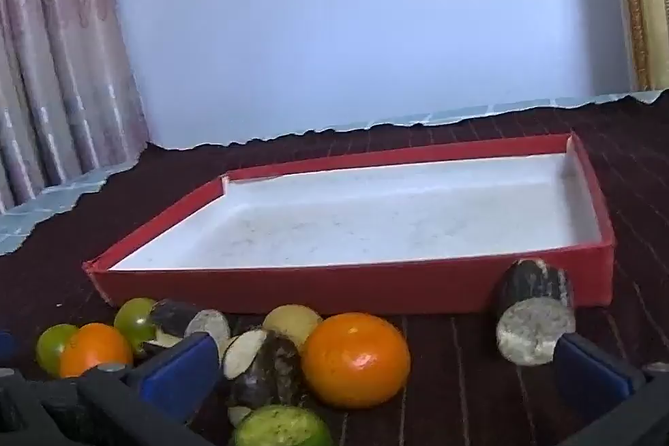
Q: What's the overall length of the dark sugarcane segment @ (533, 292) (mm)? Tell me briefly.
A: The real-world length of the dark sugarcane segment @ (533, 292) comes to approximately 44 mm.
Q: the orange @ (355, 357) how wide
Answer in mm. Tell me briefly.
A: The orange @ (355, 357) is approximately 42 mm in width.
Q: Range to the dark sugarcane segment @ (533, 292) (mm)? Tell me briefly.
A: The estimated depth of the dark sugarcane segment @ (533, 292) from the camera is 191 mm.
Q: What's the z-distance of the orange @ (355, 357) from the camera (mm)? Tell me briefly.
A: Relative to the camera, the orange @ (355, 357) sits at a depth of 184 mm.
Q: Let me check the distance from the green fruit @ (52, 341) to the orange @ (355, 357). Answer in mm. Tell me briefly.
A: The green fruit @ (52, 341) and the orange @ (355, 357) sit about 178 mm from each other.
